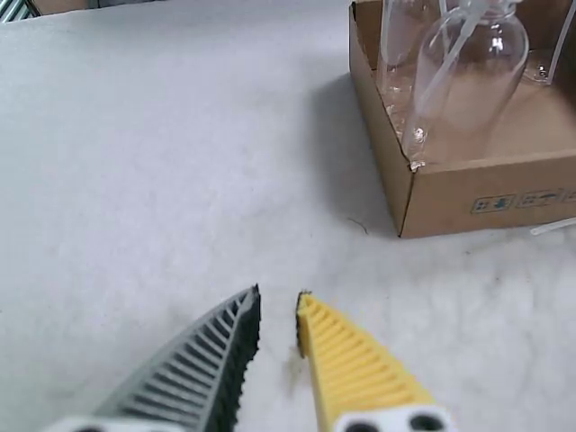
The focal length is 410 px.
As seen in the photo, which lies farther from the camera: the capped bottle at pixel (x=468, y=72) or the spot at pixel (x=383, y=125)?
Looks like the spot at pixel (x=383, y=125).
